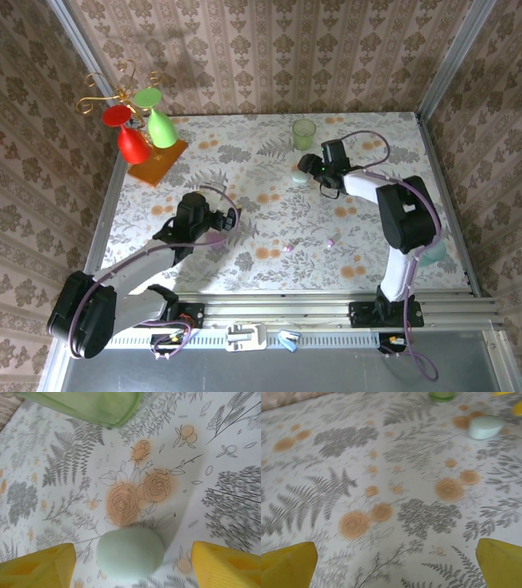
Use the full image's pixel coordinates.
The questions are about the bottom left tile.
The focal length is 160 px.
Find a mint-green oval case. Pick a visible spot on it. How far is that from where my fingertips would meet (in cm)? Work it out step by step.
Where the fingertips would meet: at (133, 550), depth ≈ 9.3 cm
Mint-green oval case: at (130, 547), depth ≈ 12.2 cm
Forward = object depth − fingertip depth = 12.2 − 9.3 = 2.9 cm
Right of the fingertips ≈ -0.2 cm
Down from the fingertips ≈ 0.9 cm
Distance = √(forward² + right² + down²) = √(2.9² + (-0.2)² + 0.9²) = 3.0 cm
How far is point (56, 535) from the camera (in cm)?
22.4
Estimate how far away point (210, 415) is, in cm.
12.1
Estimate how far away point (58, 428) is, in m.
0.241
